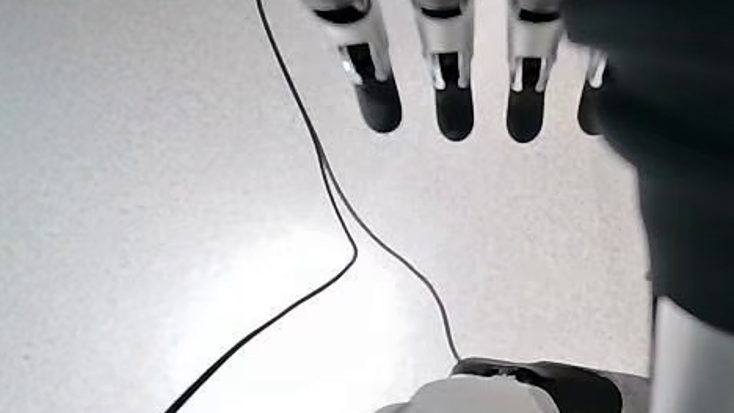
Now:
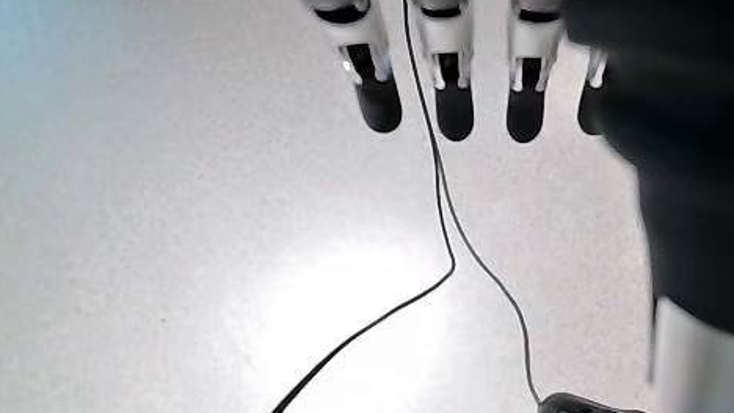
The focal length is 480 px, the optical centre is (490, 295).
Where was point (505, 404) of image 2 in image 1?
[416, 381]
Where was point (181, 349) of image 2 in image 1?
[53, 385]
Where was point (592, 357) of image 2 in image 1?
[495, 319]
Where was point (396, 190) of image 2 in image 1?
[270, 179]
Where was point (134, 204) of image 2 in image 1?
out of view
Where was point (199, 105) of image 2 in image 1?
[32, 114]
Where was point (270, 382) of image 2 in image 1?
[161, 403]
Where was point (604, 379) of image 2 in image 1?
[509, 338]
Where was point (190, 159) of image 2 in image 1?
[30, 175]
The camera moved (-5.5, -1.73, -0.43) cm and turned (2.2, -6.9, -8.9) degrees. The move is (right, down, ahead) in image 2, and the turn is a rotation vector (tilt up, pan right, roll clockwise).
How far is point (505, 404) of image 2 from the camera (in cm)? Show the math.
Match in image 1: (416, 381)
Lens distortion: small
With the camera's turn undone = (416, 381) rotated by (-2.2, 6.9, 8.9) degrees = (460, 391)
Shift in x = 460 - 505 = -45 px
Pixels from centre = 460 - 490 = -30 px
Depth = (focal length * move right - pixels from centre * move ahead) / shift = (480 * (-5.5) - (-30) * (-0.43)) / (-45) = (-2640 - 12.9) / (-45) = -2652.9 / (-45) = 59.0 cm
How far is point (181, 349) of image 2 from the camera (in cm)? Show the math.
Match in image 1: (53, 385)
Lens distortion: too large to triangulate
Estimated depth ≈ 68.0 cm
